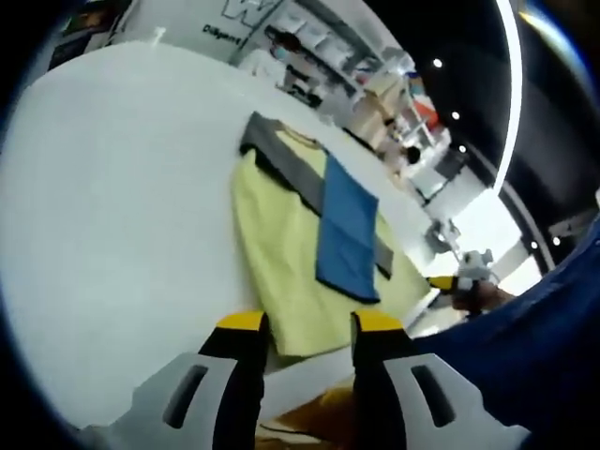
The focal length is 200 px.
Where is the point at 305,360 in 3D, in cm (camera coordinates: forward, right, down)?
(11.9, 0.0, 9.8)

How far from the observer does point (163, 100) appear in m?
0.199

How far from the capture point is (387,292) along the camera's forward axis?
24.8cm

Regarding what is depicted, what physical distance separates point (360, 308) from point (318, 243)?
3.31 inches

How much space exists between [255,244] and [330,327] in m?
0.094

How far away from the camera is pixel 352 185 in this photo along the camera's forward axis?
1.380ft

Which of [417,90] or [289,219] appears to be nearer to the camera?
[289,219]

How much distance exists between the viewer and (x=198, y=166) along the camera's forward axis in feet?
0.572

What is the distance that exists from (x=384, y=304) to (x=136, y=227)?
0.887 feet

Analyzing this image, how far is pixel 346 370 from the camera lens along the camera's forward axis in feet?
0.428

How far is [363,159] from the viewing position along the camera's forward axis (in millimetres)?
925

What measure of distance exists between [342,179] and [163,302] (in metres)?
0.384

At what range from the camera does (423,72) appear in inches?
99.23

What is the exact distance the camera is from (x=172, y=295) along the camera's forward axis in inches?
3.68

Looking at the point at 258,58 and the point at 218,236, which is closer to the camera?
the point at 218,236

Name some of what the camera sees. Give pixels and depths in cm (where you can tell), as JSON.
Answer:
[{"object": "white table", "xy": [113, 206]}, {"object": "folded blue strip", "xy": [347, 230], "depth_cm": 27.3}, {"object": "yellow-green garment", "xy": [281, 253], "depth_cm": 17.1}, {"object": "dark grey rectangle", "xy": [292, 164]}]

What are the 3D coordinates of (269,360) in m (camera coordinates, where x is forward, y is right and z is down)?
(0.104, -0.023, 0.087)

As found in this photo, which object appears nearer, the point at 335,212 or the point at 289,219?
the point at 289,219
